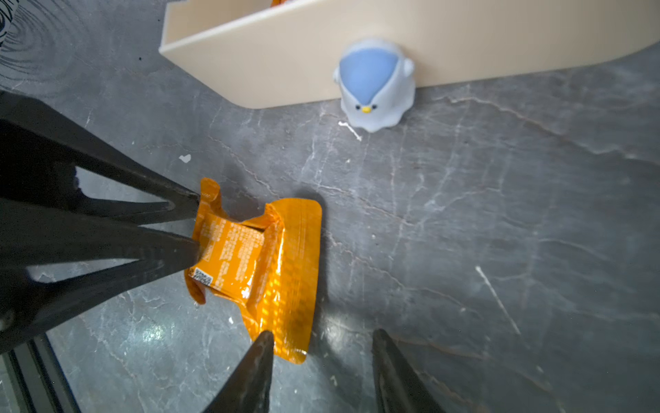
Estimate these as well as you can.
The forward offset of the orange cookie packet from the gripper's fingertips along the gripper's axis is 21 millimetres.
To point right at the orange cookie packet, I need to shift 31 millimetres left and 17 millimetres up.
